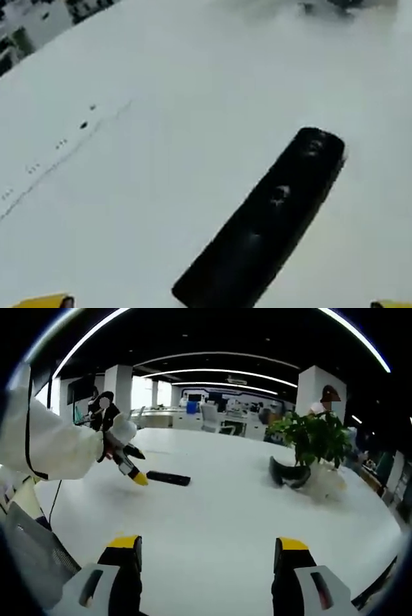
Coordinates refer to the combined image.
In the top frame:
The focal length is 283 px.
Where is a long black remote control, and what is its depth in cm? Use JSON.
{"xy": [261, 225], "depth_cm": 16.7}
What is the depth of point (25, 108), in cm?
37.5
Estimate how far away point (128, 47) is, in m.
0.436
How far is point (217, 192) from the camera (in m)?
0.203
